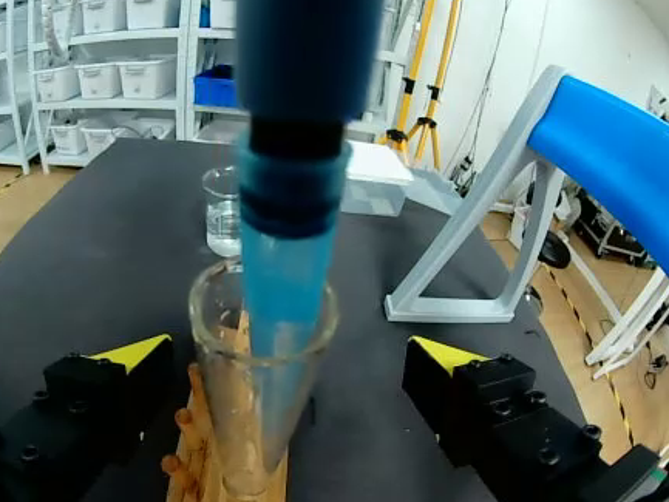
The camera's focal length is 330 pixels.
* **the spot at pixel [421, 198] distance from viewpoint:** 504 millimeters
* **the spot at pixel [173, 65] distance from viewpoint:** 1524 millimeters
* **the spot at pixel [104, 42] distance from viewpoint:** 1530 millimeters
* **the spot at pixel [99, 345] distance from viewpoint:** 221 millimeters
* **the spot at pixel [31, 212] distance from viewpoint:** 1300 millimeters
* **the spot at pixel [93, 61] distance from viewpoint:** 1584 millimeters
